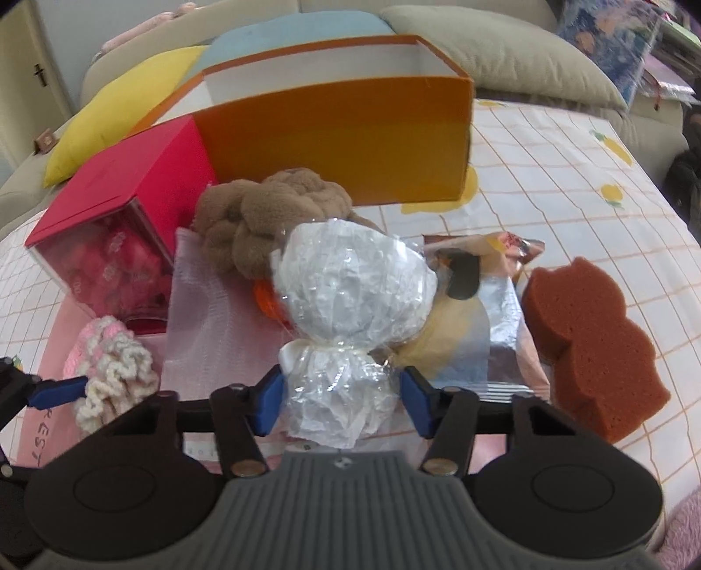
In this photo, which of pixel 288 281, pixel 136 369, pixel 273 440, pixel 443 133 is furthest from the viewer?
pixel 443 133

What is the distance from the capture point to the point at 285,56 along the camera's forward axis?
32.8cm

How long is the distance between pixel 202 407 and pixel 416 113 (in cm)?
22.4

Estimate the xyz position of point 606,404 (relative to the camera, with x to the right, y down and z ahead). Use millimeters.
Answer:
(134, 56, 122)

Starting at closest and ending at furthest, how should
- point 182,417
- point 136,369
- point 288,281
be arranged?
point 182,417 → point 288,281 → point 136,369

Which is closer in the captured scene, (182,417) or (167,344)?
(182,417)

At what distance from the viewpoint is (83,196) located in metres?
0.15

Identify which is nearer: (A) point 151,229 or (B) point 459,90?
(A) point 151,229

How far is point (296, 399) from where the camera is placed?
11.7 cm

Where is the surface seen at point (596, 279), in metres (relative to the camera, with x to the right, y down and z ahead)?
(0.162, -0.010, 0.167)

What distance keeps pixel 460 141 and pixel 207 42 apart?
0.90m

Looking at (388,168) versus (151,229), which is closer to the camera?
(151,229)

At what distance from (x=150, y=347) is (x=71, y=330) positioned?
0.13 m

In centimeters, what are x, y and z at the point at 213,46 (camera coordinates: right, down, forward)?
(-27.9, -52.7, 50.5)

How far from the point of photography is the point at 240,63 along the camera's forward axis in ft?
1.09

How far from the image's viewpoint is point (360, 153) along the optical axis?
0.774ft

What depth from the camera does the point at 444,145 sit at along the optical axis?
8.96 inches

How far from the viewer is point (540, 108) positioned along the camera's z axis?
381mm

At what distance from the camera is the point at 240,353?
19.0 cm

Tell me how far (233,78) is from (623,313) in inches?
18.81

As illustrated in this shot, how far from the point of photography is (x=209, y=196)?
172 millimetres

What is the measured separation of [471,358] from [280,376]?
90 millimetres

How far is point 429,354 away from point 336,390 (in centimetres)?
5.8
